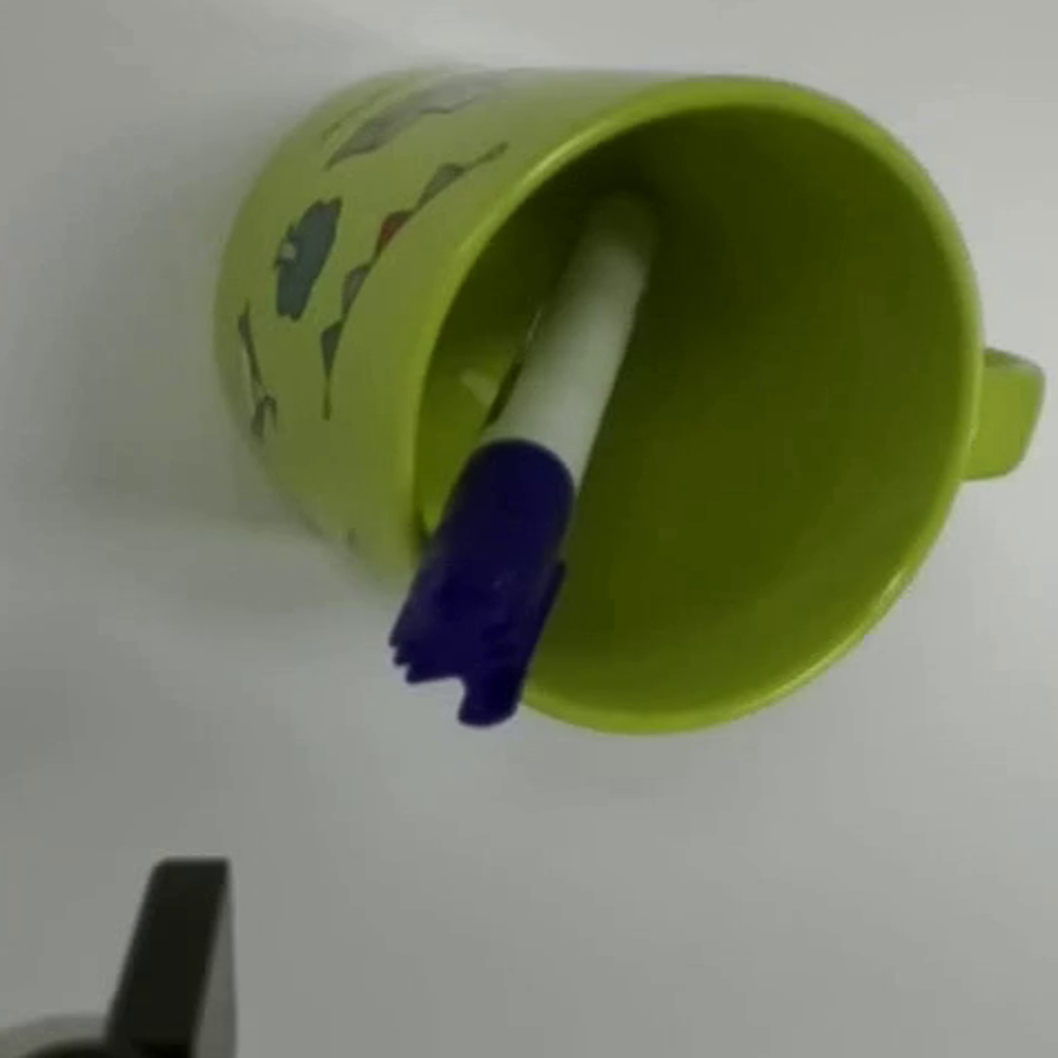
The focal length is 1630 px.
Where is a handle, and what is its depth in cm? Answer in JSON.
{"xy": [1014, 386], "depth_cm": 24.4}
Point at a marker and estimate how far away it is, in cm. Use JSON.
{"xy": [488, 575], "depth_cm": 19.0}
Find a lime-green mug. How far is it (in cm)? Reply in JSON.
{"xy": [816, 397], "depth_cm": 23.7}
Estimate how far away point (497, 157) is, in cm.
18.6
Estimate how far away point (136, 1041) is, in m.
0.12
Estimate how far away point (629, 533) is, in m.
0.26
